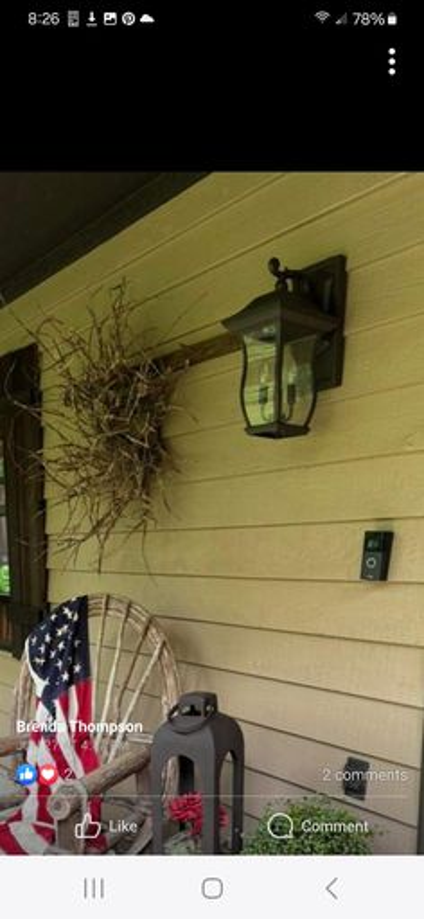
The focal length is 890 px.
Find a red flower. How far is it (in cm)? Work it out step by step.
Location: (193, 811)
Edge pixels: (167, 804), (227, 820)
Span in pixels = √((227 - 167)² + (820 - 804)²) = 62 px
Actual span ≈ 15.7 cm
Depth = focal length · actual span / span in pixels = 890 · 15.7 / 62 = 225.4 cm
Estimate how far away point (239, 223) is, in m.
3.011
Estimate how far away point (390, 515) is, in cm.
237.6
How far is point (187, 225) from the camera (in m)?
3.270
